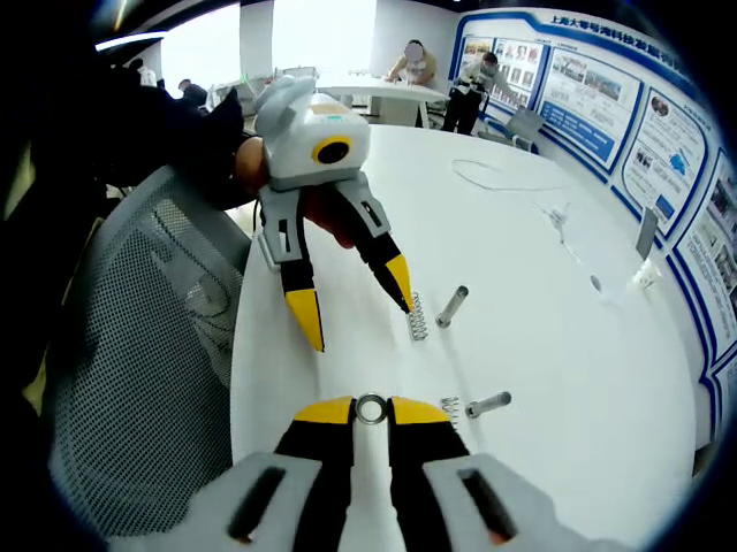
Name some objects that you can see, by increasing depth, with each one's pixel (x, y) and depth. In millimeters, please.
- metal cylinder pin: [473, 409], 189 mm
- metal spring: [449, 405], 200 mm
- metal spring: [417, 327], 243 mm
- metal cylinder pin: [443, 319], 245 mm
- white desk: [333, 84], 1638 mm

